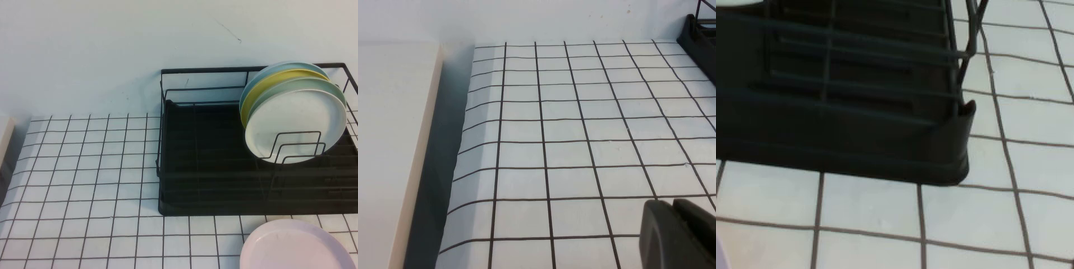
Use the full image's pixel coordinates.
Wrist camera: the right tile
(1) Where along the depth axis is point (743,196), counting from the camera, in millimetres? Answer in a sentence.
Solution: Point (743,196) has a depth from the camera of 322 millimetres.
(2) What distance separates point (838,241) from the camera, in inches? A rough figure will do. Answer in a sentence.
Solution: Point (838,241) has a depth from the camera of 12 inches.
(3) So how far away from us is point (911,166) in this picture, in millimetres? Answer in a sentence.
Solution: Point (911,166) sits 347 millimetres from the camera.
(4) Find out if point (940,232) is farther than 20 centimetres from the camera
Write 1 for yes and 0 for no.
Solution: 1
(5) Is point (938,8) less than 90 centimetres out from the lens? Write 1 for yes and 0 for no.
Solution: 1
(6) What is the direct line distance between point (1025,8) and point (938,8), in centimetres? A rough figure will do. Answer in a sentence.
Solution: The segment joining point (1025,8) and point (938,8) has a length of 8 centimetres.
